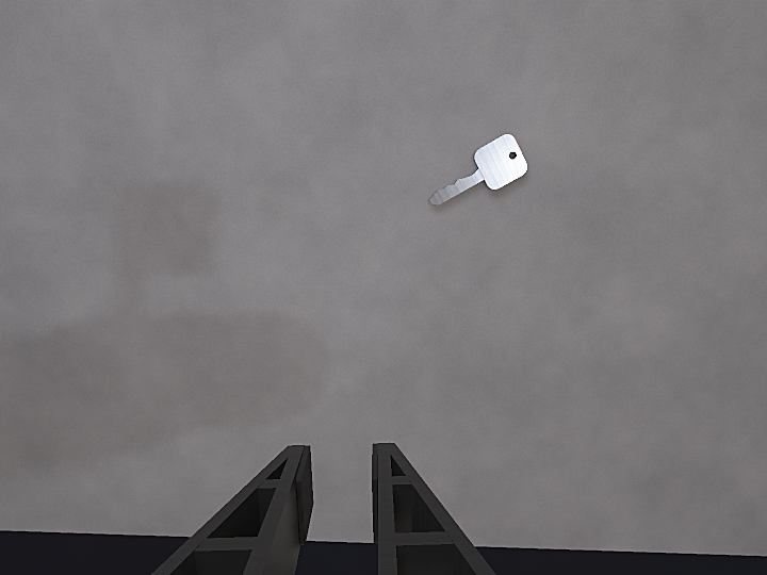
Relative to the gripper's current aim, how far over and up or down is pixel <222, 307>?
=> Adjust 0.077 m left and 0.007 m up.
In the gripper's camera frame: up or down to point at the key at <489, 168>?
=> Nudge it up.
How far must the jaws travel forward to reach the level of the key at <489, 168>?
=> I'd say 0.142 m.
